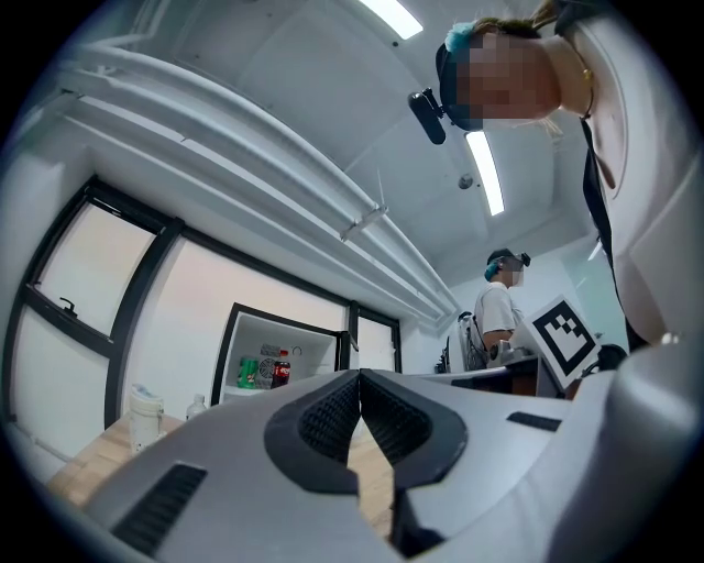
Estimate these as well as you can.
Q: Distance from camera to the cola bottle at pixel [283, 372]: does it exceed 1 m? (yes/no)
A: no
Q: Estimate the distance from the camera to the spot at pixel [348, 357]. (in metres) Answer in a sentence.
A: The depth is 0.60 m.
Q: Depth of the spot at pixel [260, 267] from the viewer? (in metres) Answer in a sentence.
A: It's roughly 1.19 m from the lens.
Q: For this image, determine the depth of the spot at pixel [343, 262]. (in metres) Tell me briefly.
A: Around 1.49 m.
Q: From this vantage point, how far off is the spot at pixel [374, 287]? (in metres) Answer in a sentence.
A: It's about 1.72 m away.
